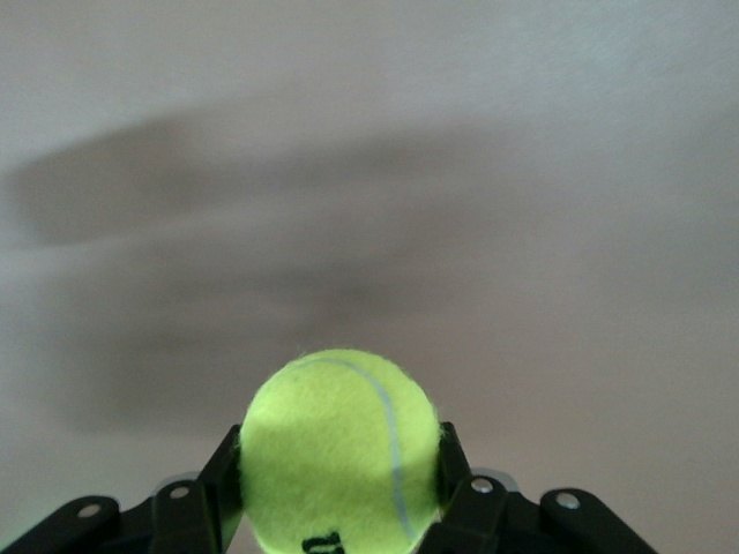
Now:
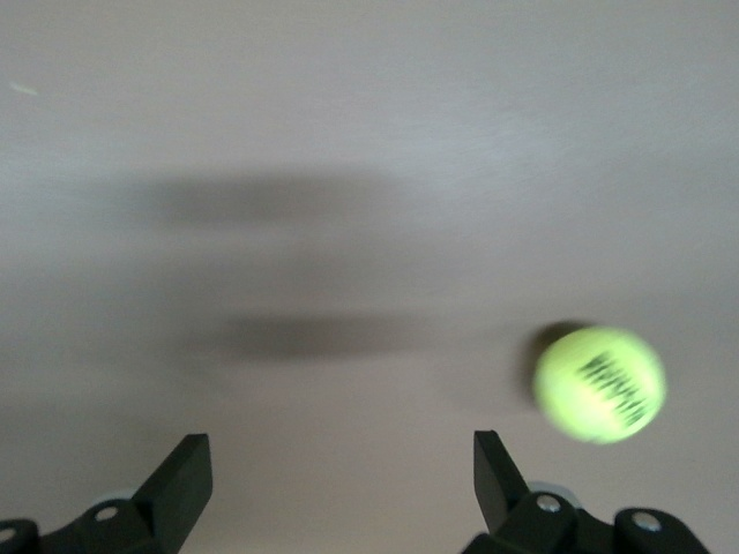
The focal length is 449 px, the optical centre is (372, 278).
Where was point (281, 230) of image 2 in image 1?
[493, 25]
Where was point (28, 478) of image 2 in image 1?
[281, 299]
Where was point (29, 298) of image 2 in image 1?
[269, 136]
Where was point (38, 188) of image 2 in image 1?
[270, 28]
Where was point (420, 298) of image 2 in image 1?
[649, 77]
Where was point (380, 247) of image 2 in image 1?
[602, 25]
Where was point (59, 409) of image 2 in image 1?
[300, 236]
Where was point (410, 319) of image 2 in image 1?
[636, 104]
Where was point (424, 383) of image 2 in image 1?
[651, 177]
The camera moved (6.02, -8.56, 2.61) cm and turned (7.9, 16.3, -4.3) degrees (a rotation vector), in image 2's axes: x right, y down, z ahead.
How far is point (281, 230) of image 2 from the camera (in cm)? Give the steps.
Match in image 1: (493, 25)
Lens distortion: small
With the camera's turn undone = (493, 25) rotated by (-7.9, -16.3, 4.3) degrees = (374, 113)
Shift in y = 113 - 230 = -117 px
Pixels from centre = 113 - 278 = -165 px
Depth = (focal length * move down - pixels from centre * move ahead) / shift = (449 * (-8.56) - (-165) * 2.61) / (-117) = (-3843.44 - (-430.65)) / (-117) = -3412.79 / (-117) = 29.2 cm
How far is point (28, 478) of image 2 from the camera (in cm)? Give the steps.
Match in image 1: (281, 299)
Lens distortion: small
With the camera's turn undone = (281, 299) rotated by (-7.9, -16.3, 4.3) degrees = (129, 355)
Shift in y = 355 - 478 = -123 px
Pixels from centre = 355 - 278 = 77 px
Depth = (focal length * move down - pixels from centre * move ahead) / shift = (449 * (-8.56) - 77 * 2.61) / (-123) = (-3843.44 - 200.97) / (-123) = -4044.41 / (-123) = 32.9 cm
